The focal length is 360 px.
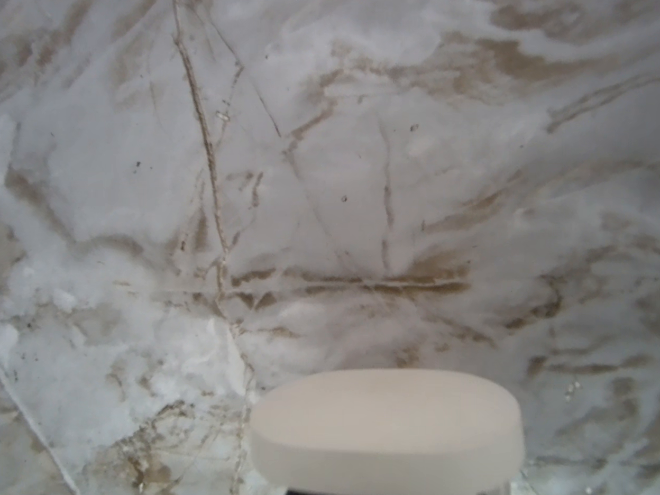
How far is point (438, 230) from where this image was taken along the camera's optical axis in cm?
10.7

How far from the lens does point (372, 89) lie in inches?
4.42

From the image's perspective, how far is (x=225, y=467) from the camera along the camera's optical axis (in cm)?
12.7

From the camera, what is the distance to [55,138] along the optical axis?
5.77 inches

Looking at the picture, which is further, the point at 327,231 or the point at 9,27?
the point at 9,27

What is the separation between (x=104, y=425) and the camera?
0.466 ft

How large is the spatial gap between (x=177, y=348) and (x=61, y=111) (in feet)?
0.316

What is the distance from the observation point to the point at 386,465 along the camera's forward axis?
0.064 metres

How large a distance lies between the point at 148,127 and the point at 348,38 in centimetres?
7.7

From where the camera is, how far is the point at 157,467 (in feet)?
0.445

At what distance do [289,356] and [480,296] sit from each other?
65 millimetres

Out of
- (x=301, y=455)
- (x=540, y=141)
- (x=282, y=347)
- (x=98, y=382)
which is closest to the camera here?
(x=301, y=455)

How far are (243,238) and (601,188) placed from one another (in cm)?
11.0

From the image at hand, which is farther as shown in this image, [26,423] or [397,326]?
[26,423]

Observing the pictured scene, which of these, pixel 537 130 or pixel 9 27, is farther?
pixel 9 27

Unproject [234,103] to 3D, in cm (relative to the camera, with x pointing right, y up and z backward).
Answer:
(-3.2, 4.5, -12.5)

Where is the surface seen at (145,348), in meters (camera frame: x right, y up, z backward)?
(-0.069, -0.036, -0.136)

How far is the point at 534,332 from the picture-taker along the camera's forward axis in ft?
0.326

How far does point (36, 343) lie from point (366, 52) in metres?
0.166

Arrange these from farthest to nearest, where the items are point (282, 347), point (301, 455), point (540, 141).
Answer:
point (282, 347)
point (540, 141)
point (301, 455)

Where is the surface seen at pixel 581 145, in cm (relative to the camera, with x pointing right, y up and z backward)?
(7.0, 2.6, -9.6)

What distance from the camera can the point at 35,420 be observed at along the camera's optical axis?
15.2cm
